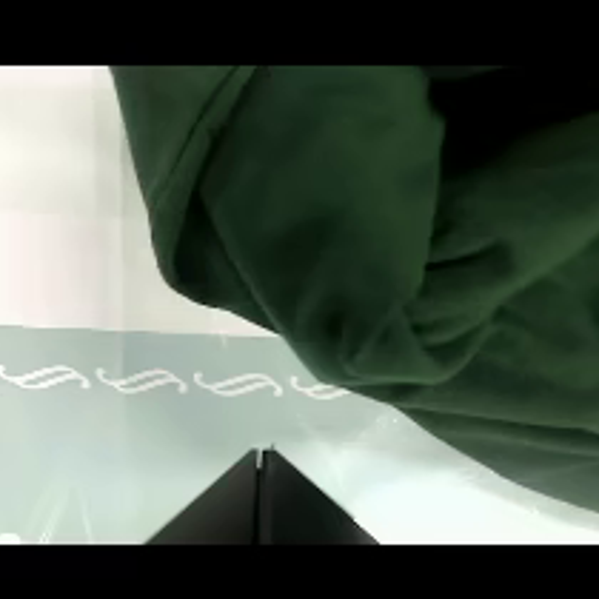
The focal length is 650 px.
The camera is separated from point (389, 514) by 279 millimetres.
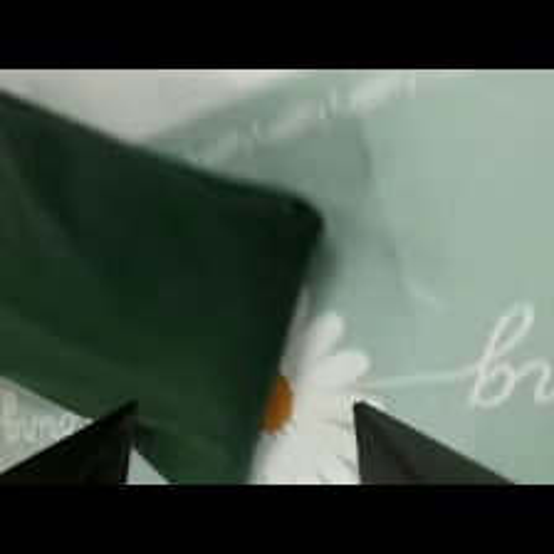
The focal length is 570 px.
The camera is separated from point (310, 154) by 226 millimetres.
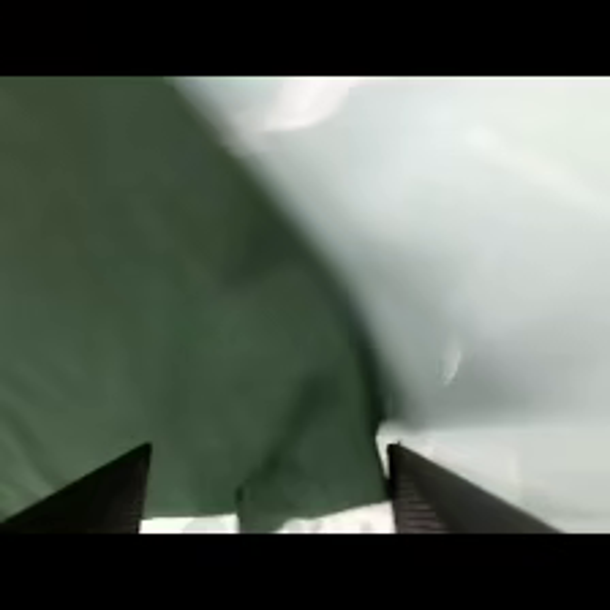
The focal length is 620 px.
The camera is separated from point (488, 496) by 153 millimetres.
